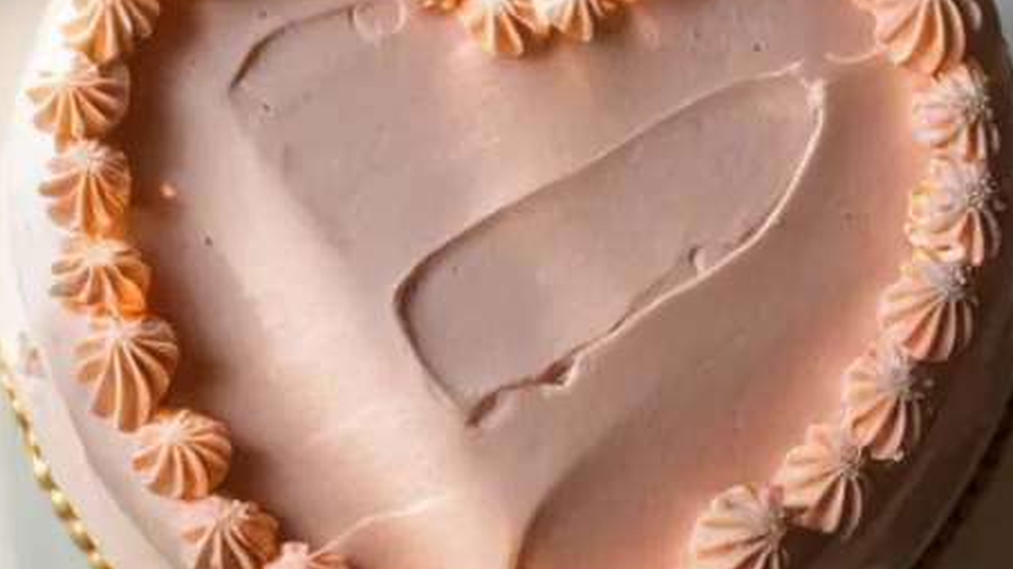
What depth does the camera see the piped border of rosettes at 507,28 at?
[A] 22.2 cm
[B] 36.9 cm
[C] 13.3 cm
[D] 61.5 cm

D

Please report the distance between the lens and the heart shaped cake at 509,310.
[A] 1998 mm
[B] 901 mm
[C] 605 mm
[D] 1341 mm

C

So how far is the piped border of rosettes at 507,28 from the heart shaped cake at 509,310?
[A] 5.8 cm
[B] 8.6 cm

A

